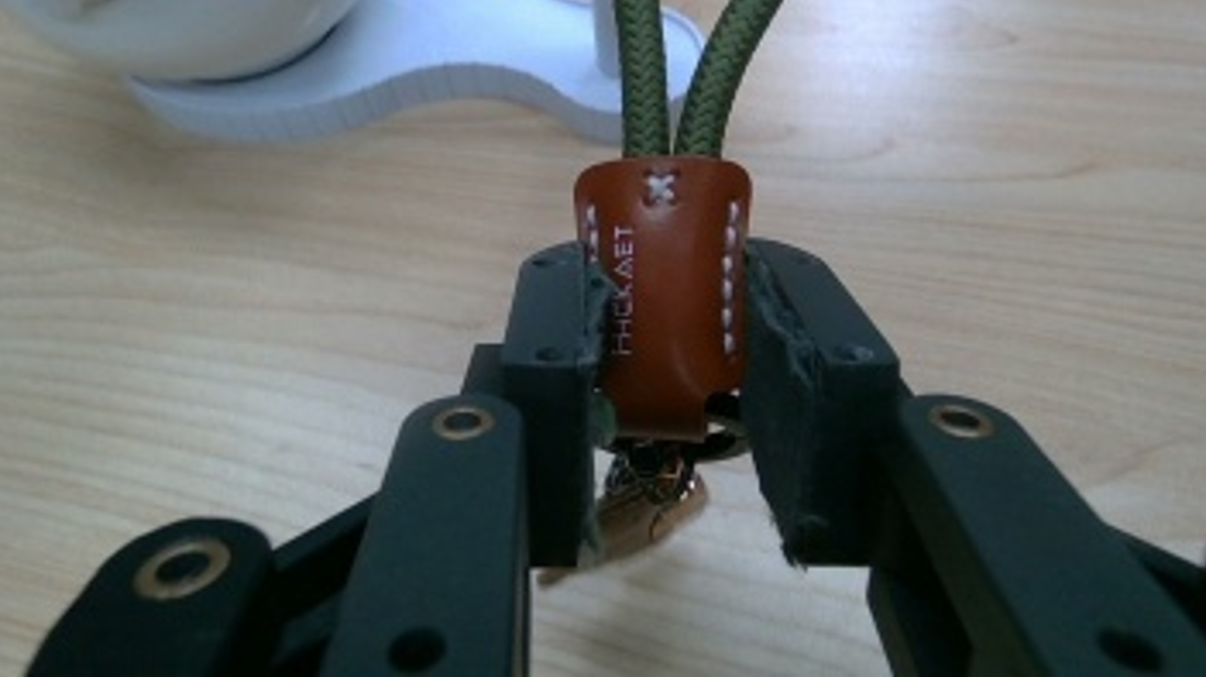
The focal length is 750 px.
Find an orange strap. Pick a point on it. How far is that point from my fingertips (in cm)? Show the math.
Where the fingertips would meet: pixel (665, 307), depth ≈ 11.2 cm
Orange strap: pixel (661, 204), depth ≈ 9.4 cm
Ahead = object depth − fingertip depth = 9.4 − 11.2 = -1.8 cm
Right of the fingertips ≈ -0.2 cm
Down from the fingertips ≈ -1.4 cm
Distance = √(ahead² + right² + down²) = √((-1.8)² + (-0.2)² + (-1.4)²) = 2.3 cm
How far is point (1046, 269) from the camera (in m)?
0.225
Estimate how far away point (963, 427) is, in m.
0.071
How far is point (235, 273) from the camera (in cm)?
23.9
